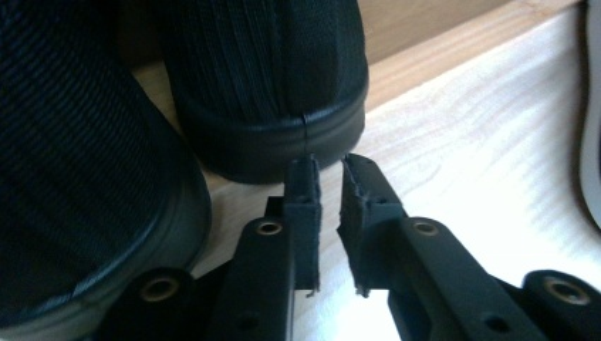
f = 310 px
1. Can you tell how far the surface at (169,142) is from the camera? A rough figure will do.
10 cm
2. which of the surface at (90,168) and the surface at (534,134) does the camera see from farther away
The surface at (534,134)
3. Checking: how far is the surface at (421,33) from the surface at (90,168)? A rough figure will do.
19 cm
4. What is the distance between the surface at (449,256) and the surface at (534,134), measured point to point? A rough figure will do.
16 cm
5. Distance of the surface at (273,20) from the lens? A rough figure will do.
10 cm
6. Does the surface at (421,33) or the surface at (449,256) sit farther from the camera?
The surface at (421,33)
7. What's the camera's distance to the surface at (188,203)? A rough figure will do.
11 cm
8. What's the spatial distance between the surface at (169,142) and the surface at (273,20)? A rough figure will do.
5 cm
